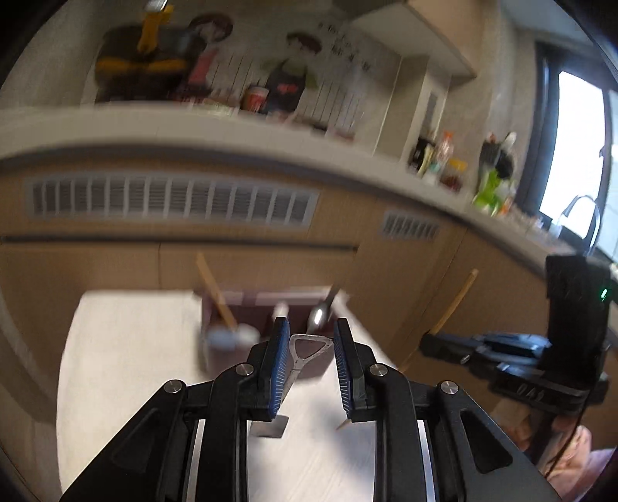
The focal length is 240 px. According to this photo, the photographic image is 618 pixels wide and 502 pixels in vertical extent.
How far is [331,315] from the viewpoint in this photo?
332 mm

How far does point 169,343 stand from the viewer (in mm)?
300

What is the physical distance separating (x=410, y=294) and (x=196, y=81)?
109.9cm

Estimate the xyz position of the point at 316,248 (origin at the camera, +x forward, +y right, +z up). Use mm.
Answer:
(510, 15, 27)

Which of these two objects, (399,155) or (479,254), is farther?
(399,155)

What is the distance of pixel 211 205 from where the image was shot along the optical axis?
0.360m

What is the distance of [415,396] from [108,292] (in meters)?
0.484

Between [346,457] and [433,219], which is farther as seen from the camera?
[433,219]

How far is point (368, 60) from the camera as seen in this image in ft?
2.575

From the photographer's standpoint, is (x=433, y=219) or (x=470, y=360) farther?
(x=433, y=219)

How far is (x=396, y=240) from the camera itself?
2.009ft

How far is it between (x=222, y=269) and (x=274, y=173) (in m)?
0.199

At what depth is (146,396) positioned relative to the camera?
0.211 m

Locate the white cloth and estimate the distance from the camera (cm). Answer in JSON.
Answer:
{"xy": [128, 367], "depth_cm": 23.1}

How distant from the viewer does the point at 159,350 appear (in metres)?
0.280

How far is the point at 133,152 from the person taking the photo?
25.4 cm

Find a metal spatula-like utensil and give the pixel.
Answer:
(307,350)

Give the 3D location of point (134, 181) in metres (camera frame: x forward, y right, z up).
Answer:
(0.277, -0.268, 0.122)

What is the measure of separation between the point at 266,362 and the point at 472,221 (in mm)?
786
